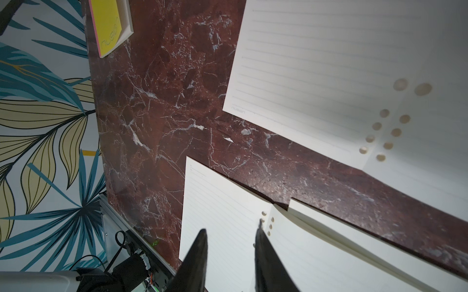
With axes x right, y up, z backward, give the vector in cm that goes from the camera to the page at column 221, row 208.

(-1.2, -8.7, -23.7)

